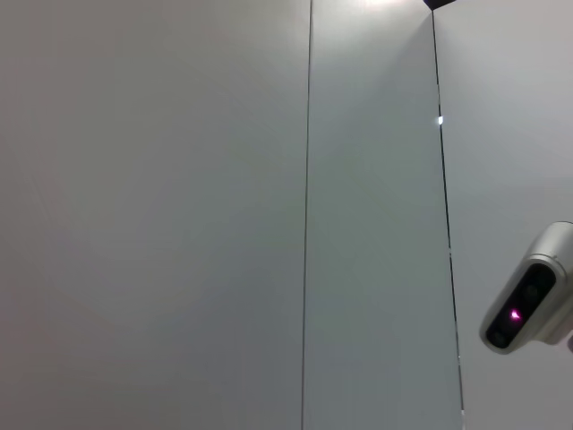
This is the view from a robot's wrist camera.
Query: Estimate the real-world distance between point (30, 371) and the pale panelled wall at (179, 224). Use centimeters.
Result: 19.0 cm.
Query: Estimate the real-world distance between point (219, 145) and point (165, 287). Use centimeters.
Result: 17.6 cm.
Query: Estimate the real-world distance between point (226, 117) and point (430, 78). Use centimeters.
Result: 54.8 cm.
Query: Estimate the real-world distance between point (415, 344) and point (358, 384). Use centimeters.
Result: 16.1 cm.
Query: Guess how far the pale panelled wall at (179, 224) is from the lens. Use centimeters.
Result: 54.5 cm.
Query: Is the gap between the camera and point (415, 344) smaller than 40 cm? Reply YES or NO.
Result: NO.
